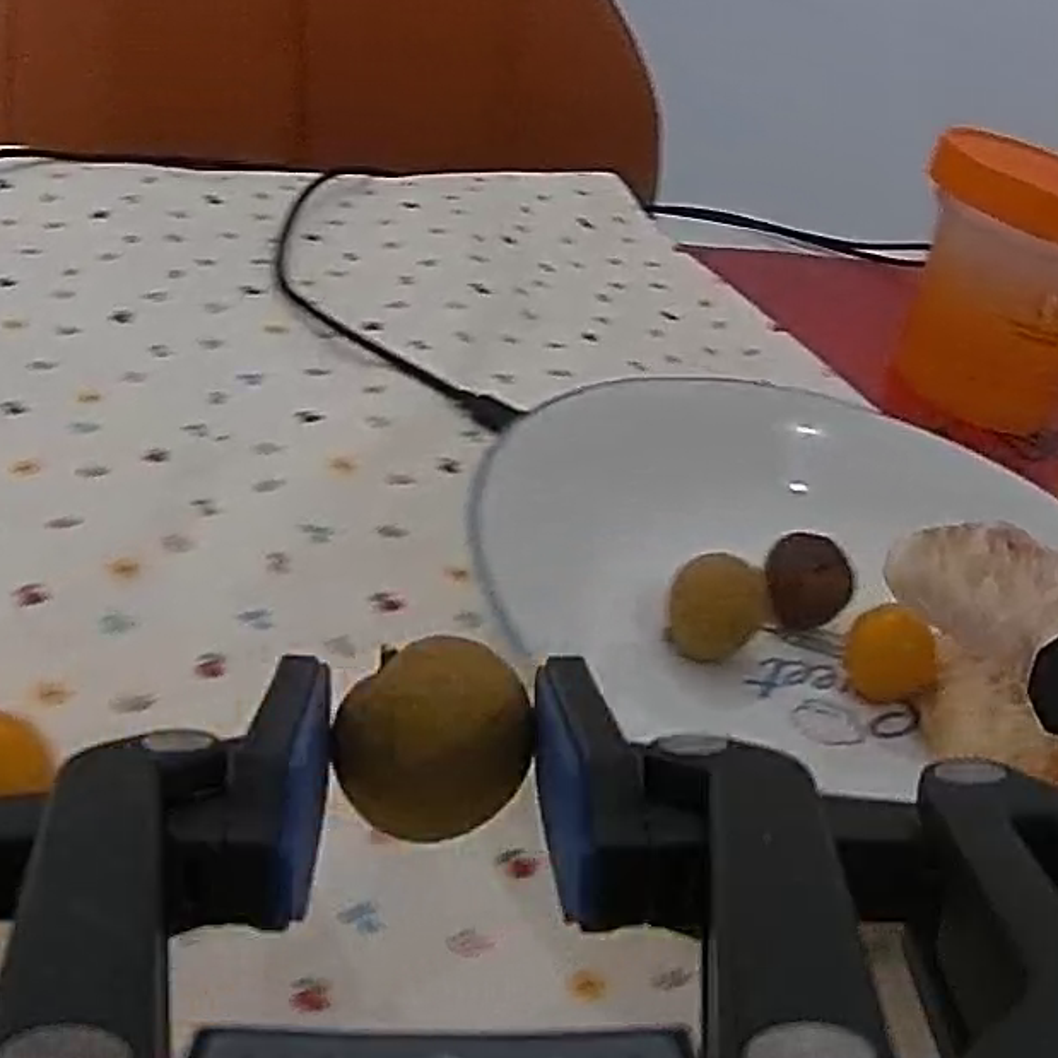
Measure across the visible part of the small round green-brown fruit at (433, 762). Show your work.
Physical size ≈ 2.5 cm
Edge pixels: (433, 636), (433, 843)
Size in the image = 843 - 636 = 207 px
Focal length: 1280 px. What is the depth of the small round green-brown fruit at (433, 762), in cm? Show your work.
Distance = focal length · physical size / size in the image = 1280 · 2.5 / 207 = 15.5 cm
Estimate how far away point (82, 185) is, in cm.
51.6
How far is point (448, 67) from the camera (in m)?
0.796
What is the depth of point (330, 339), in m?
0.445
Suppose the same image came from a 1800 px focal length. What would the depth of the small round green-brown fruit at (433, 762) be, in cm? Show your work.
Distance = focal length · physical size / size in the image = 1800 · 2.5 / 207 = 21.7 cm
